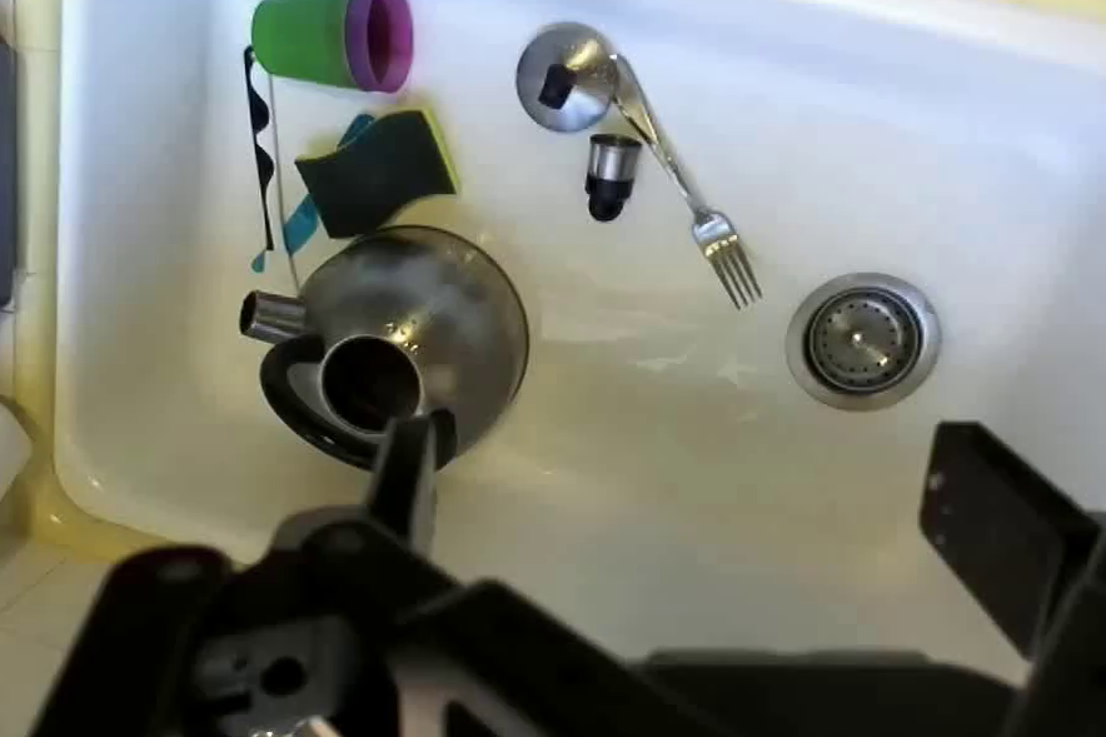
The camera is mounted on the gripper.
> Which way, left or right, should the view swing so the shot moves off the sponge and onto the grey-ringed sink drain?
Right
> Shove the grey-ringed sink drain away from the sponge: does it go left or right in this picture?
Right
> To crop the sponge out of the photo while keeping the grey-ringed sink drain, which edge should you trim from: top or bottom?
Top
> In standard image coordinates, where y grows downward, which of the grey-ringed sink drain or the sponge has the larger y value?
The grey-ringed sink drain
